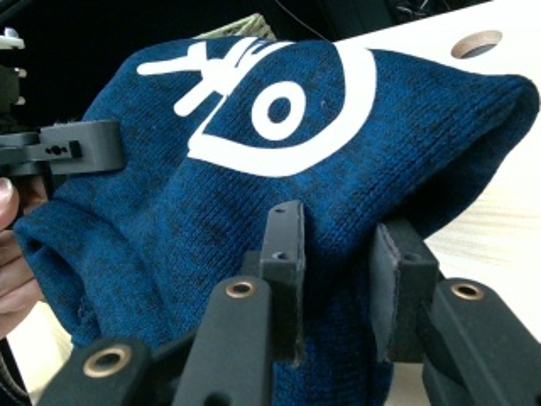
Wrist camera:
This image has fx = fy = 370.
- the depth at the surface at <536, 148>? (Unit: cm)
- 24.2 cm
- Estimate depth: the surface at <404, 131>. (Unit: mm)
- 79 mm
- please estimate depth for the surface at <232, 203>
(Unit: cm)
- 10.8 cm
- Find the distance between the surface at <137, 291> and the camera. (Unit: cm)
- 15.5 cm
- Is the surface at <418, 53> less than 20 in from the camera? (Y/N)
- Y
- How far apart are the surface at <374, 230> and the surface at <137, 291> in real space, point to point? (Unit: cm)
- 11.1 cm
